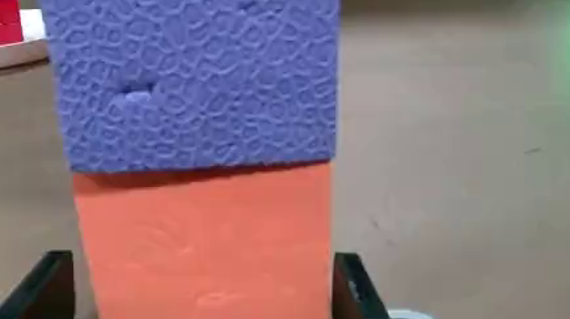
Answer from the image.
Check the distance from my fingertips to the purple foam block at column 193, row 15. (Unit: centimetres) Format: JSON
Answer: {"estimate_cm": 8.4}
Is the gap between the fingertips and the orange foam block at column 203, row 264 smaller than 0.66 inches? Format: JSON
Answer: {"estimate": false}
